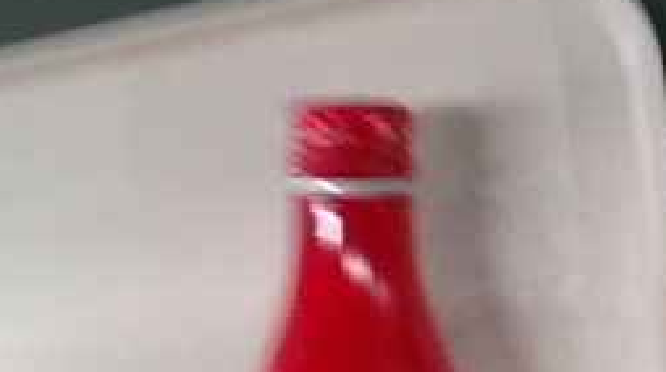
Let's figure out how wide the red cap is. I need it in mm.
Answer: 18 millimetres.
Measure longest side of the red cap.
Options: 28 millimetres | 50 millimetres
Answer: 28 millimetres
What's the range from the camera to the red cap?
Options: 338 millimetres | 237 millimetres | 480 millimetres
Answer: 237 millimetres
